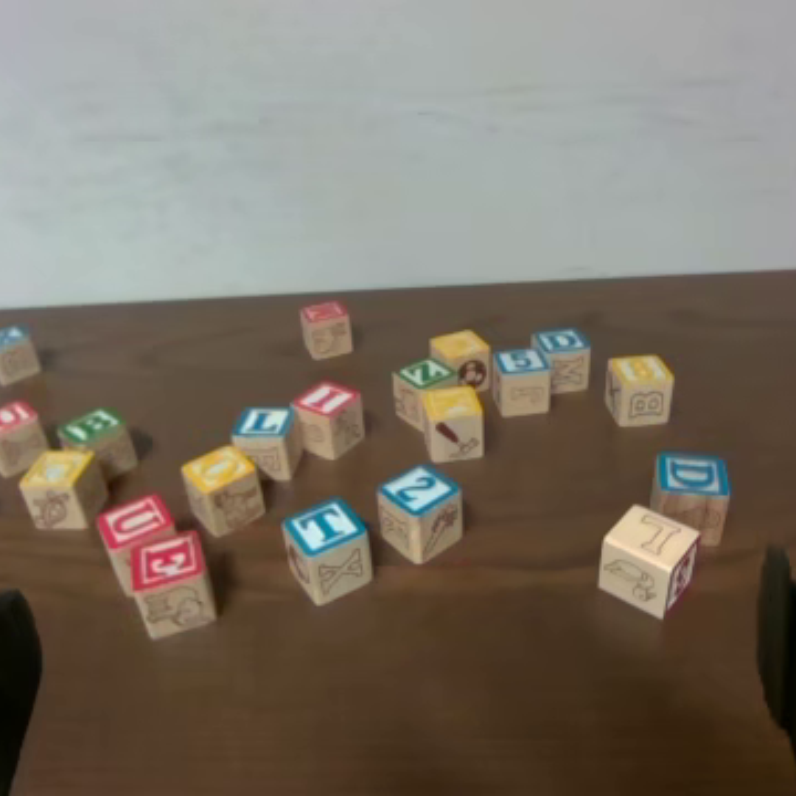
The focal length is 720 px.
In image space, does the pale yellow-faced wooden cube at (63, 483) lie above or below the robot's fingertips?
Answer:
above
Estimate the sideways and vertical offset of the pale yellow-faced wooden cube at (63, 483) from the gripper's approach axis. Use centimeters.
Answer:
left 17 cm, then down 12 cm
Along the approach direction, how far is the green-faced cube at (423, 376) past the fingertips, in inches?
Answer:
13 in
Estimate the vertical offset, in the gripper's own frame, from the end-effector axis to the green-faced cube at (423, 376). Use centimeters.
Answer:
down 10 cm
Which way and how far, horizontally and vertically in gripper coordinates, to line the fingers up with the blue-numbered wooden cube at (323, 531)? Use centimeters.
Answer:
left 3 cm, then down 12 cm
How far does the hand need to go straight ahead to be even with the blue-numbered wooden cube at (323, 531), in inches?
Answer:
8 in
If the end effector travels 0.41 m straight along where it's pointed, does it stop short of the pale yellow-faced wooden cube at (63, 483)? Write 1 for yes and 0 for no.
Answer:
0
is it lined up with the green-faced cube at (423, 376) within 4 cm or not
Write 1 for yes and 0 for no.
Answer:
0
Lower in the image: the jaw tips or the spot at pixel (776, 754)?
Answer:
the spot at pixel (776, 754)
